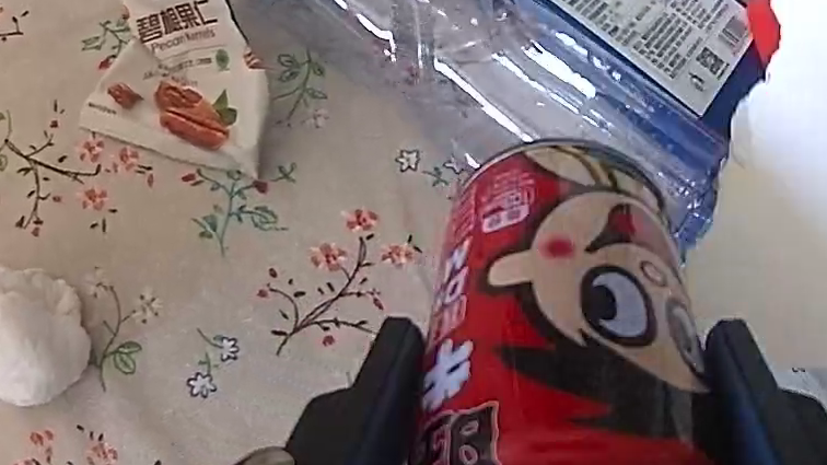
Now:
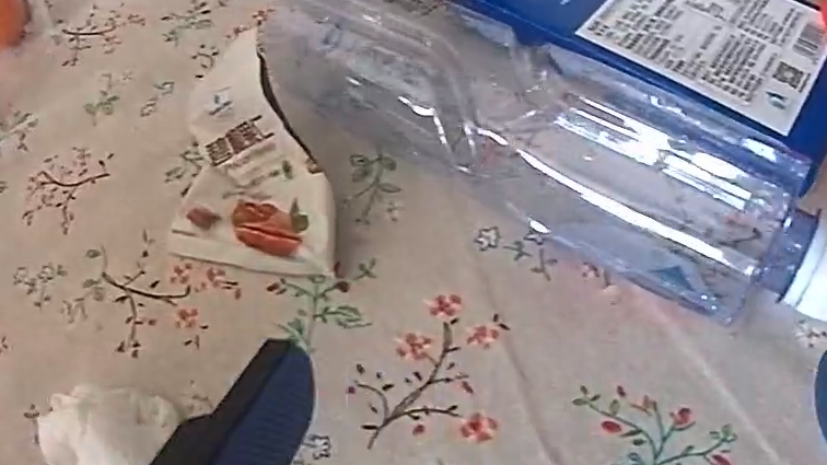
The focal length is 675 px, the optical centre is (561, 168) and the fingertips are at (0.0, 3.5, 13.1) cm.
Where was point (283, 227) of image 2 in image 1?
[209, 118]
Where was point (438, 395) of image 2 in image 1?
[348, 308]
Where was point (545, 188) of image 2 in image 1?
[477, 122]
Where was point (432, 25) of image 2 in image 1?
out of view
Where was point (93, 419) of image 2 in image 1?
[4, 305]
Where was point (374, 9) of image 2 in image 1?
out of view
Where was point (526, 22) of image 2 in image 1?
out of view
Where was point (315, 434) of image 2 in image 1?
[223, 335]
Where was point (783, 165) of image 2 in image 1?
[695, 144]
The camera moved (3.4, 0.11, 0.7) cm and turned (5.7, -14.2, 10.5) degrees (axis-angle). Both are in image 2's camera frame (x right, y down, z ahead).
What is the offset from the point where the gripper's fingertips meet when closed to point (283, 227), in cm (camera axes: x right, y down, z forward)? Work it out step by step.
Same point in image 1: (209, 118)
Lens distortion: too large to triangulate
Depth ≈ 22.7 cm
Right of the camera ≈ -10.0 cm
Down from the camera ≈ 2.2 cm
From the fingertips = (right, down, depth) − fingertips = (-10.0, 2.2, 22.7) − (0.0, 3.5, 13.1) = (-10.0, -1.3, 9.6) cm
Between the fingers? no
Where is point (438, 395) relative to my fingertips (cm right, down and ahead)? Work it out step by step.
Same point in image 1: (348, 308)
Lens distortion: small
Corrected for the turn = (348, 308) rotated by (-5.7, 14.2, -10.5) degrees = (552, 394)
Parallax in x = 552 − 438 = 114 px
Pixels from centre = 552 − 561 = -9 px
Depth = (focal length × move right − pixels from centre × move ahead) ÷ parallax = (675 × 3.4 − (-9) × 0.7) ÷ 114 = (2295 − (-6.3)) ÷ 114 = 2301.3 ÷ 114 = 20.2 cm
Right of the camera ≈ -3.9 cm
Down from the camera ≈ 7.2 cm
From the fingertips = (right, down, depth) − fingertips = (-3.9, 7.2, 20.2) − (0.0, 3.5, 13.1) = (-3.9, 3.7, 7.1) cm
Between the fingers? no
